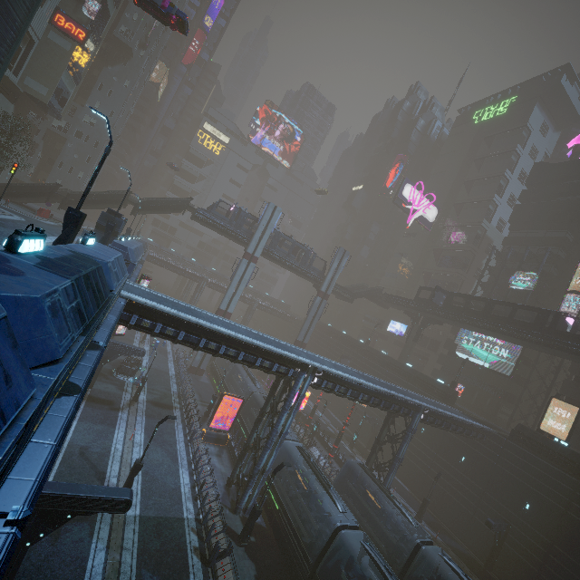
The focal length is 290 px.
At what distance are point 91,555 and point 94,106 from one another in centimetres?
6163

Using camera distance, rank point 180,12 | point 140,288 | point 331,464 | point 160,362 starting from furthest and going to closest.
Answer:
point 160,362 → point 331,464 → point 180,12 → point 140,288

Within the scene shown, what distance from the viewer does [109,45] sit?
162 ft

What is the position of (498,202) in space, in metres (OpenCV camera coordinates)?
(45.20, -18.92, 62.75)

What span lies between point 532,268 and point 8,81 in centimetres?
7440

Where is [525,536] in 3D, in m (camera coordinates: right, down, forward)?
(22.26, 23.29, 27.45)

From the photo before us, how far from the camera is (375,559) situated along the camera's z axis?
49.9 feet

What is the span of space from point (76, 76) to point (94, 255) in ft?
146

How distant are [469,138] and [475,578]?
85868 millimetres

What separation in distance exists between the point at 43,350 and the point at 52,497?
1174 centimetres

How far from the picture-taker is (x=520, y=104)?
216ft

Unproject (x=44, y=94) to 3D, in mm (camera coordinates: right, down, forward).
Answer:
(-28714, -22876, 33969)

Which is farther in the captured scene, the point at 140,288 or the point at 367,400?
the point at 367,400

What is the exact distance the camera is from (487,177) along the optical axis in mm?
65250

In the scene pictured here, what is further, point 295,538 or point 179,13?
point 179,13

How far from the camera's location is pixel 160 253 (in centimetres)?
7456

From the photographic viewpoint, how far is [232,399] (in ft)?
113

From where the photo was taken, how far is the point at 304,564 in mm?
17359

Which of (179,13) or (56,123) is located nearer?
(179,13)

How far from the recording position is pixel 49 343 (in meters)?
4.02

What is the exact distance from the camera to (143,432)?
24719mm

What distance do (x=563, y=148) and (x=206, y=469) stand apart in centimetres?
10681

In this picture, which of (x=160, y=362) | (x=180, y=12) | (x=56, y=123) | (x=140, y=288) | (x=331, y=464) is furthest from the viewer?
(x=56, y=123)
